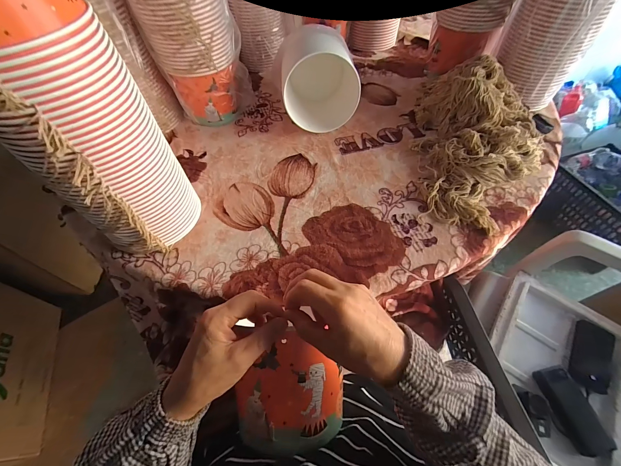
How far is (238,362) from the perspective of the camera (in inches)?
9.16

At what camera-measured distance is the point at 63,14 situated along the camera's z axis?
25.6 cm

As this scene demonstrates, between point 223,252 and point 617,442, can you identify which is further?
point 617,442

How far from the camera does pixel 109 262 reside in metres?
0.472

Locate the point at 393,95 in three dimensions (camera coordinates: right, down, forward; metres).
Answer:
(0.223, -0.369, 0.714)

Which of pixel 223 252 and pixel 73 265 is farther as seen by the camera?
pixel 73 265

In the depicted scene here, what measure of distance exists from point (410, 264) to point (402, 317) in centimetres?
12.7

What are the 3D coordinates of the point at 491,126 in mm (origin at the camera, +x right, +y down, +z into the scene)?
(373, -219, 547)

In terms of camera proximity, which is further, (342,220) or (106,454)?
(342,220)

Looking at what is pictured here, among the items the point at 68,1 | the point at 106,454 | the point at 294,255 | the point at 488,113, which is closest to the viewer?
the point at 106,454

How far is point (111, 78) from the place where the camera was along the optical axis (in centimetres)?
32.2

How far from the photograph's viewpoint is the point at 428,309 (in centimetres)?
49.5

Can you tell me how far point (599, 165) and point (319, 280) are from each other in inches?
62.93

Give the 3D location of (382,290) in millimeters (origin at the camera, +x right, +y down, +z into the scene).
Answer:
(113, 90, 417)

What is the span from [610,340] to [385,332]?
782 millimetres

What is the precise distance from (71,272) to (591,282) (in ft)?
7.657

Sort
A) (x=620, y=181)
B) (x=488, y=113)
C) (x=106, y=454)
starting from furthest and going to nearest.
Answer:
(x=620, y=181) → (x=488, y=113) → (x=106, y=454)

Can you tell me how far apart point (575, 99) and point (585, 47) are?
4.610ft

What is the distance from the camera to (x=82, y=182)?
1.020 ft

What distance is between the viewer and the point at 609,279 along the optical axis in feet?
3.851

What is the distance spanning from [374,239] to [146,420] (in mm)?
375

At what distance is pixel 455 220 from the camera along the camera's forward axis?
468mm

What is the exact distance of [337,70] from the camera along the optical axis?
0.648 metres
